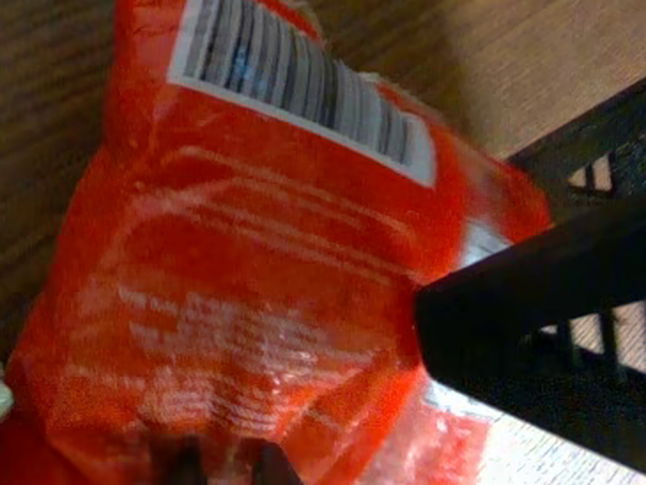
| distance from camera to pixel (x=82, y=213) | 8.4 centimeters |
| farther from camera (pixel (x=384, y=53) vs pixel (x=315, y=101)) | pixel (x=384, y=53) |
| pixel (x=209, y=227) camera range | 8.2 centimeters |
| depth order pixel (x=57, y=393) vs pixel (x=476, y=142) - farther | pixel (x=476, y=142) |
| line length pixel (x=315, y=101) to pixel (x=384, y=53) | 6.6 centimeters |
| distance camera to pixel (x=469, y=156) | 11.1 centimeters |
